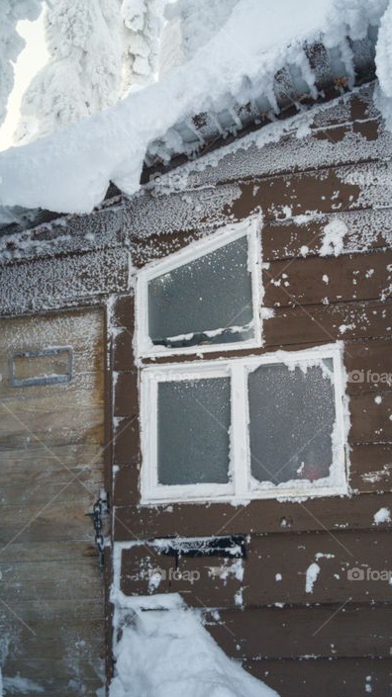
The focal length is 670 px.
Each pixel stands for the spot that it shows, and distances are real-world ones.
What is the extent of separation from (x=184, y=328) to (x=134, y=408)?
61cm

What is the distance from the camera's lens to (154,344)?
439 centimetres

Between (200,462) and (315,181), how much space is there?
6.24ft

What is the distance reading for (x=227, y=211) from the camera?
170 inches

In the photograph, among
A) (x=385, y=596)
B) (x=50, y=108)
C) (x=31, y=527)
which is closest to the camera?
(x=385, y=596)

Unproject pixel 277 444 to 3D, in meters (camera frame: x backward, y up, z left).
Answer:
(-4.03, -0.57, -0.49)

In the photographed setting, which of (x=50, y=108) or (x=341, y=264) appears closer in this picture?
(x=341, y=264)

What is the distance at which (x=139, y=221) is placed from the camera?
4542 millimetres

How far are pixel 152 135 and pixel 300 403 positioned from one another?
1.81 m

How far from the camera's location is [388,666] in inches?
142

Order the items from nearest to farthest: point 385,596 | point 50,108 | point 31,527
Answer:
1. point 385,596
2. point 31,527
3. point 50,108

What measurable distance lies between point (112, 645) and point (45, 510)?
0.96 meters

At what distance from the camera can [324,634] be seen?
3.74 metres

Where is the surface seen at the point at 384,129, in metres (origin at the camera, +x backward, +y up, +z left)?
(-4.01, 1.36, -1.16)

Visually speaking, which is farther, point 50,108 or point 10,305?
point 50,108

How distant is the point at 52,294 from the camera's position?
4721 millimetres

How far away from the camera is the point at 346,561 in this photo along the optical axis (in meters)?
3.75

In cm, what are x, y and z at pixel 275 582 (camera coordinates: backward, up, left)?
(-387, -134, -46)

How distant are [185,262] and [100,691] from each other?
2723mm

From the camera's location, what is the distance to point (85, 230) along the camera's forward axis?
4.67 metres

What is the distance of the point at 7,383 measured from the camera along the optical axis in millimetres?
4802

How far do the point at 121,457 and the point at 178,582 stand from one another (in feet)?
2.75

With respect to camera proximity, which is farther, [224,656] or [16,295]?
[16,295]
